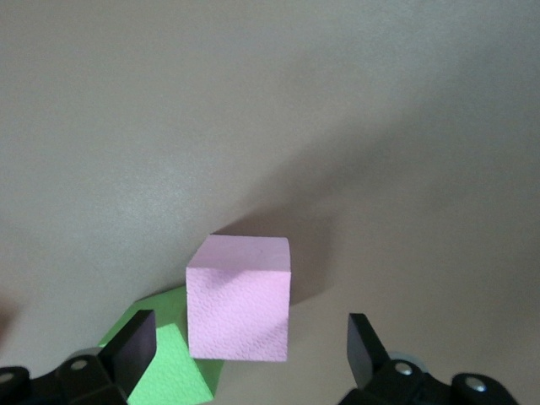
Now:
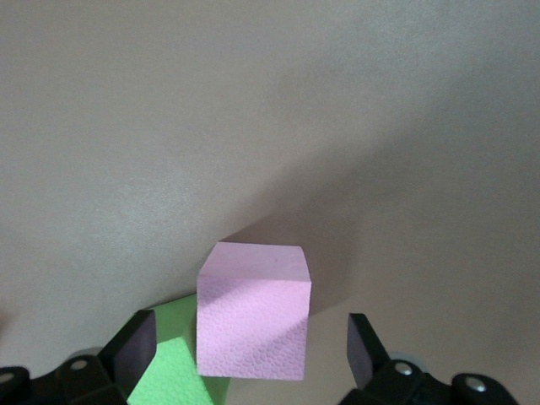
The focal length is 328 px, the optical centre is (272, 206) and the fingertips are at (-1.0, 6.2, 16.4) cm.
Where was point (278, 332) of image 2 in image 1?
[261, 317]
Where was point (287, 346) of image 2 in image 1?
[270, 330]
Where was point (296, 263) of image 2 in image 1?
[280, 254]
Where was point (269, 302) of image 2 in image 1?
[252, 291]
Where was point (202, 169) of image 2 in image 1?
[192, 166]
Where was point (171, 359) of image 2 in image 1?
[166, 343]
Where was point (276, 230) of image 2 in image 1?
[264, 223]
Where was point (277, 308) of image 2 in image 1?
[260, 296]
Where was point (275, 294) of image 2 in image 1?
[257, 283]
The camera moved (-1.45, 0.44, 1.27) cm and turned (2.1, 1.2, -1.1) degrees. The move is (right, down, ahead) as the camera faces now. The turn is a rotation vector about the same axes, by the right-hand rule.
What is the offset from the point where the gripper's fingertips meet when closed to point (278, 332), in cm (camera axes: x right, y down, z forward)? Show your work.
In image 1: (261, 317)
Lens distortion: small
With the camera's turn undone = (261, 317) rotated by (-2.1, -1.2, 1.1) degrees = (252, 330)
Parallax in x = 252 − 278 = -26 px
Pixels from centre = 252 − 272 = -20 px
Depth = (focal length × move right − pixels from centre × move ahead) ÷ parallax = (328 × (-1.45) − (-20) × 1.27) ÷ (-26) = (-475.6 − (-25.4)) ÷ (-26) = -450.2 ÷ (-26) = 17.3 cm
Right of the camera = (x − centre x) × depth ÷ focal length = (278 − 272) × 17.3 ÷ 328 = 0.3 cm
Down from the camera = (y − centre y) × depth ÷ focal length = (332 − 206) × 17.3 ÷ 328 = 6.6 cm
From the fingertips = (right, down, depth) − fingertips = (0.3, 6.6, 17.3) − (-1.0, 6.2, 16.4) = (1.3, 0.4, 0.9) cm
Between the fingers? maybe
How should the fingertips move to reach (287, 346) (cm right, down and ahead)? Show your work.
In image 1: (270, 330)
Lens distortion: small
With the camera's turn undone = (270, 330) rotated by (-2.1, -1.2, 1.1) degrees = (261, 344)
Parallax in x = 261 − 287 = -26 px
Pixels from centre = 261 − 272 = -11 px
Depth = (focal length × move right − pixels from centre × move ahead) ÷ parallax = (328 × (-1.45) − (-11) × 1.27) ÷ (-26) = (-475.6 − (-13.97)) ÷ (-26) = -461.63 ÷ (-26) = 17.8 cm
Right of the camera = (x − centre x) × depth ÷ focal length = (287 − 272) × 17.8 ÷ 328 = 0.8 cm
Down from the camera = (y − centre y) × depth ÷ focal length = (346 − 206) × 17.8 ÷ 328 = 7.6 cm
From the fingertips = (right, down, depth) − fingertips = (0.8, 7.6, 17.8) − (-1.0, 6.2, 16.4) = (1.8, 1.4, 1.4) cm
Between the fingers? maybe
